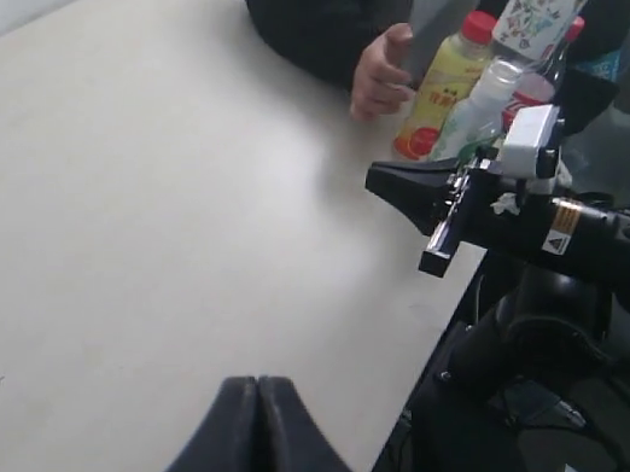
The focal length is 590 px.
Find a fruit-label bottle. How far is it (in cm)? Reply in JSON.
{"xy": [534, 21], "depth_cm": 62.9}
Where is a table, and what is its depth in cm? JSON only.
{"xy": [114, 217], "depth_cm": 66.2}
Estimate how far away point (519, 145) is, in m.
0.44
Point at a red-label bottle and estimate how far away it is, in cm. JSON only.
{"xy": [526, 91], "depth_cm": 67.6}
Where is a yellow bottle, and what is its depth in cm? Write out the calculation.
Position in the image: (444, 86)
Edge pixels: (426, 74), (463, 97)
Size in pixels = sqrt((463 - 426)**2 + (97 - 74)**2) = 44 px
True size ~ 5.3 cm
Distance from the camera = focal length * true size / size in pixels = 590 * 5.3 / 44 = 71.1 cm
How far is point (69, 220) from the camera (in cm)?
64.9
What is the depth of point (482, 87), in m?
0.69
